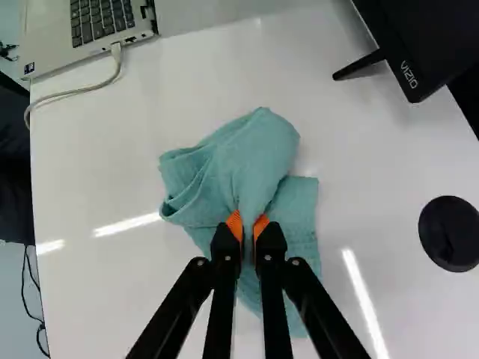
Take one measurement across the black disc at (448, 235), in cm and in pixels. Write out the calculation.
Actual span ~ 8.9 cm
Edge pixels: (448, 195), (448, 271)
Apparent span = 271 - 195 = 76 px
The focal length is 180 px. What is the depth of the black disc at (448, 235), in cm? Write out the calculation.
Depth = focal length * actual span / apparent span = 180 * 8.9 / 76 = 21.1 cm
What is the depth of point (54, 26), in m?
0.269
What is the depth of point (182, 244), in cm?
21.1
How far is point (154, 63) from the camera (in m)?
0.263
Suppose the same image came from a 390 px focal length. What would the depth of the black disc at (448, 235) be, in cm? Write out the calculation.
Depth = focal length * actual span / apparent span = 390 * 8.9 / 76 = 45.7 cm
